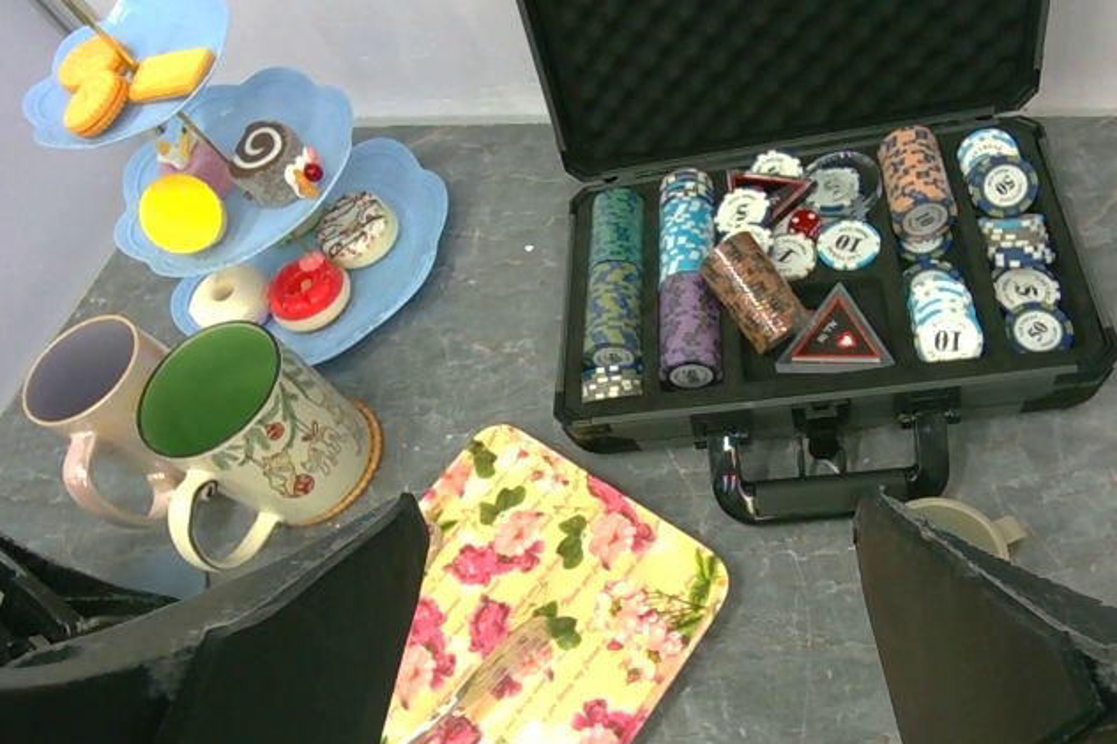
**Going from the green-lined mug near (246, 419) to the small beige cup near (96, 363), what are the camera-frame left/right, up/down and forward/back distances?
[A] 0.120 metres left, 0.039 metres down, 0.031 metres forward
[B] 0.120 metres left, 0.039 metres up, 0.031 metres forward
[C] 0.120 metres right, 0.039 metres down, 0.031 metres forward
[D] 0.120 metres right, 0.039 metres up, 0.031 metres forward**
[B] 0.120 metres left, 0.039 metres up, 0.031 metres forward

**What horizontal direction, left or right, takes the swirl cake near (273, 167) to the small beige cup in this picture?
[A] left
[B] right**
[A] left

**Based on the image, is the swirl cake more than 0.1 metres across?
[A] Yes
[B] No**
[B] No

